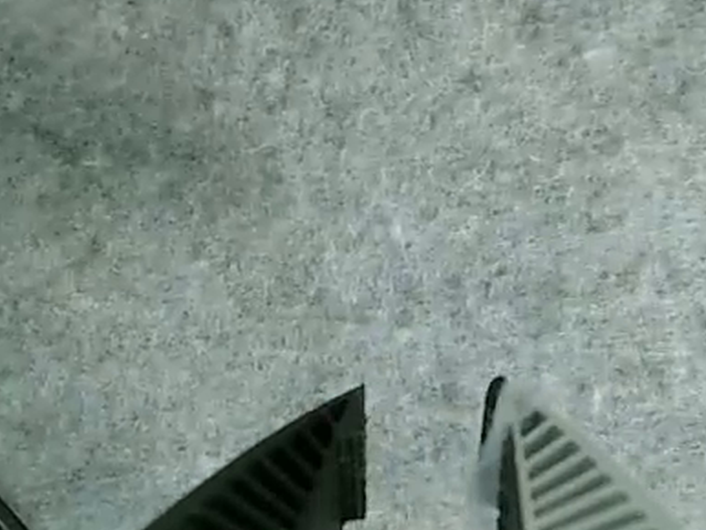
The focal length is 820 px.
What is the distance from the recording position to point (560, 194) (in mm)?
177

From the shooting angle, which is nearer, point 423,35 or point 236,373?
point 423,35

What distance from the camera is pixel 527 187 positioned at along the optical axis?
0.177m

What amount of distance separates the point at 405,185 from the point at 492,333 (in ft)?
0.128

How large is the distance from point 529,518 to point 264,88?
0.115 m

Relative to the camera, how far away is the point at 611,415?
0.186 metres

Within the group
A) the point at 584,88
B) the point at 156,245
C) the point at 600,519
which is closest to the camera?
the point at 600,519

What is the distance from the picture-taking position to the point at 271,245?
188 millimetres

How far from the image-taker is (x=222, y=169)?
186mm

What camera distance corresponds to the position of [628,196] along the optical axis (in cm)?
17.5

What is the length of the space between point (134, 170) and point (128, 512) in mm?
86

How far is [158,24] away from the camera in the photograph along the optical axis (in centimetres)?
18.0

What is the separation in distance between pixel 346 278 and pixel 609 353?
6.2 centimetres

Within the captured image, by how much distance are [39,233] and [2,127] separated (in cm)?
2.4

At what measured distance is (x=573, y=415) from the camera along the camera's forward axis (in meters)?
0.188

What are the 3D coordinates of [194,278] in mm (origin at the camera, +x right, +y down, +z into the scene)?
(-36, 3, 193)

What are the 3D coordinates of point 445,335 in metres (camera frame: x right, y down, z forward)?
(0.021, 0.016, 0.187)

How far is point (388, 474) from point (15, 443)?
0.092m

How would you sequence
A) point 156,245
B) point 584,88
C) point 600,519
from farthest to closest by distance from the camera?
point 156,245 → point 584,88 → point 600,519

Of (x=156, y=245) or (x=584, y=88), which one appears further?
(x=156, y=245)

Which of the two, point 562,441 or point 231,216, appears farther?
point 231,216

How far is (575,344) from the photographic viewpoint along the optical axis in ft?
0.603

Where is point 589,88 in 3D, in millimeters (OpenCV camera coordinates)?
(49, -37, 171)
